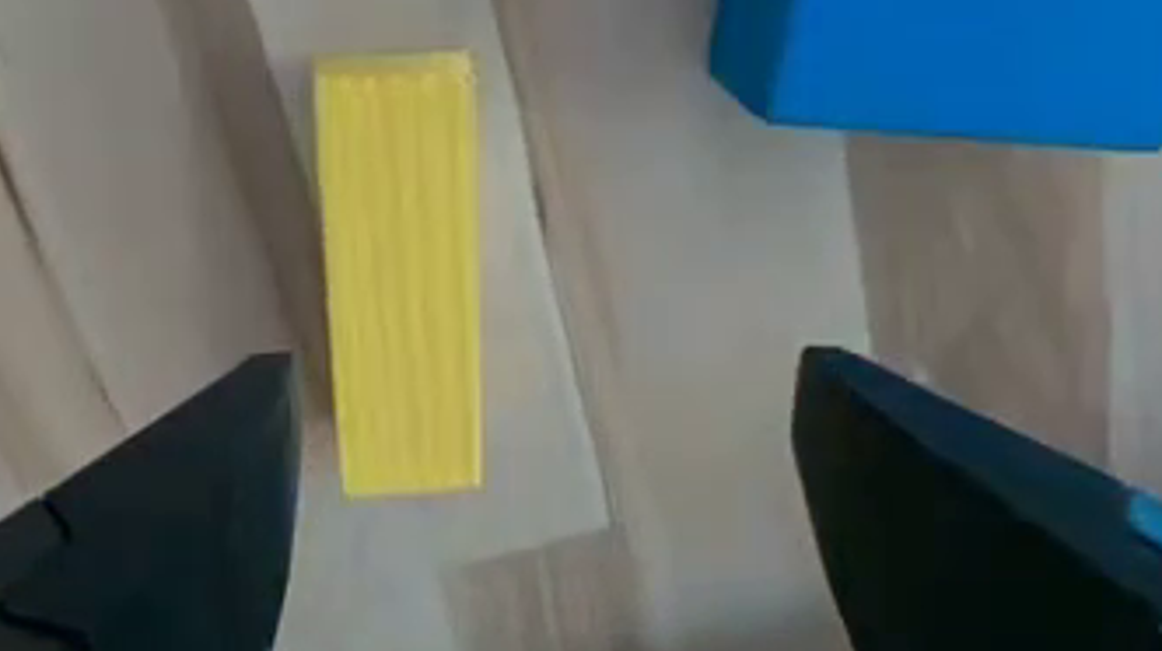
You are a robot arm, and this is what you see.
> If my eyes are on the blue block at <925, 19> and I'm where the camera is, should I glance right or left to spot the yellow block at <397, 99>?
Left.
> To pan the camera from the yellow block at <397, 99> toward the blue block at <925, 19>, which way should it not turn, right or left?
Left.
